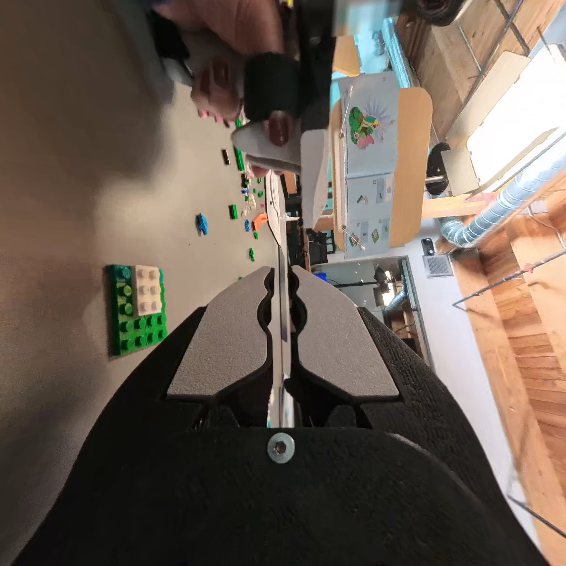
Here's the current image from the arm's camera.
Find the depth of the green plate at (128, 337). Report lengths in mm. The depth is 109 mm.
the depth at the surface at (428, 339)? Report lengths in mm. Looks like 3637 mm.
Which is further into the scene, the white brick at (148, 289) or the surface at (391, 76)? Looks like the surface at (391, 76).
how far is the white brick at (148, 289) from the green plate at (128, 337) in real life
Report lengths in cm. Best guess: 2.4 cm.
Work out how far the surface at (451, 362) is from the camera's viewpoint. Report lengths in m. About 3.479 m from the camera.
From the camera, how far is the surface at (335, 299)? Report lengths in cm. Maybe 9.7 cm.
